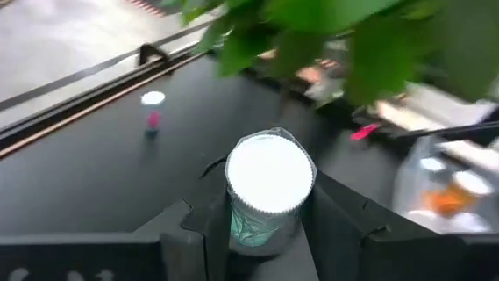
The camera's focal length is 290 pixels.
### Tell me the width of the white cap at (269,172) in the real world.
A) 0.025 meters B) 0.013 meters
A

